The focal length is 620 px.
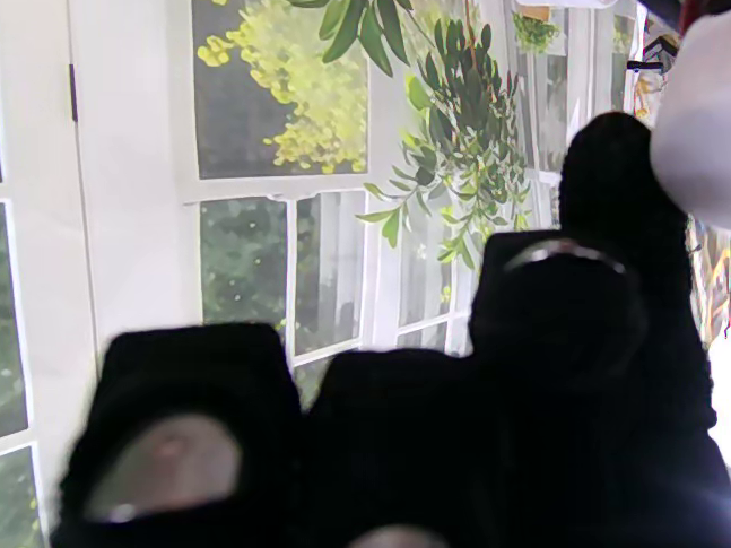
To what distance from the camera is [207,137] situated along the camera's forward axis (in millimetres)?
531

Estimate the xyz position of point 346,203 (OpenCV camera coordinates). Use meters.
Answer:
(-0.017, -0.075, 0.662)

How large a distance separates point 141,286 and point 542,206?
2.310 feet

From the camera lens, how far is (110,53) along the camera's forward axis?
1.540 ft

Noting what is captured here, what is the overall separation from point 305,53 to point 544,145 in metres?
0.607

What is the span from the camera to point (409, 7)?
2.232ft

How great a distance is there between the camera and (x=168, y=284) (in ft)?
1.750

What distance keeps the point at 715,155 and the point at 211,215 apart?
50.6 centimetres

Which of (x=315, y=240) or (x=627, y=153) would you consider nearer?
(x=627, y=153)

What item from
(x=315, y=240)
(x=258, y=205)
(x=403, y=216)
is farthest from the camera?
(x=403, y=216)

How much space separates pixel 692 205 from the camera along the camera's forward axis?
8.0 centimetres

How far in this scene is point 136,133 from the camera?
1.612 ft

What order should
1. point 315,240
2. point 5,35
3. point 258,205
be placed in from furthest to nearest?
1. point 315,240
2. point 258,205
3. point 5,35

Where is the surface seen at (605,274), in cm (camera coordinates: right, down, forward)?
(2.8, 0.0, 6.9)

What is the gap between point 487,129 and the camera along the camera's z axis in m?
0.841

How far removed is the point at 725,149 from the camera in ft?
0.237

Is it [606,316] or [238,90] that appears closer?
[606,316]

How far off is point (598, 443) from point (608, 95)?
1.250 m

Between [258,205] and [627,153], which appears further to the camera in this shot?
[258,205]

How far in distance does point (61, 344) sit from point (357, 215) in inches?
11.94

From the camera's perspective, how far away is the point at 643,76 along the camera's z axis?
1.230 m

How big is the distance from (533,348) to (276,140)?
0.537 metres

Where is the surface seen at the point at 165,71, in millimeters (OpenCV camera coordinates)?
(-150, -156, 497)
